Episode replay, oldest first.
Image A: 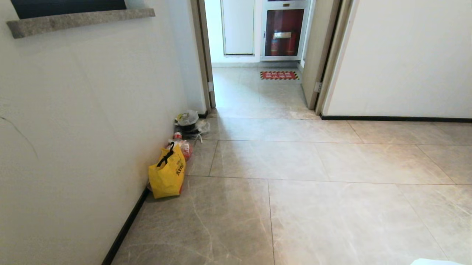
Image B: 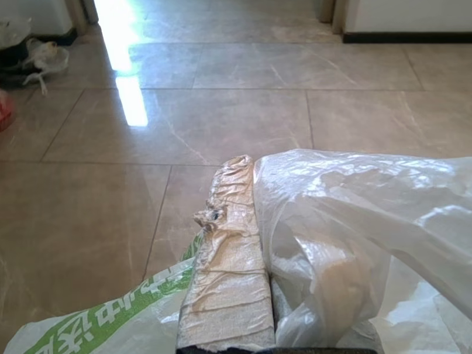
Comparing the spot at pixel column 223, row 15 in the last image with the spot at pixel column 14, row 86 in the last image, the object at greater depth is the spot at pixel column 223, row 15 in the last image.
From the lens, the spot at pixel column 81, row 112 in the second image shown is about one hundred thirty centimetres away.
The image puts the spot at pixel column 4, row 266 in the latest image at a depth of eighty-five centimetres.
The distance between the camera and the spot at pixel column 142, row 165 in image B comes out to one hundred ten centimetres.
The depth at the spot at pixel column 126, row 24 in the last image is one hundred eighty-two centimetres.
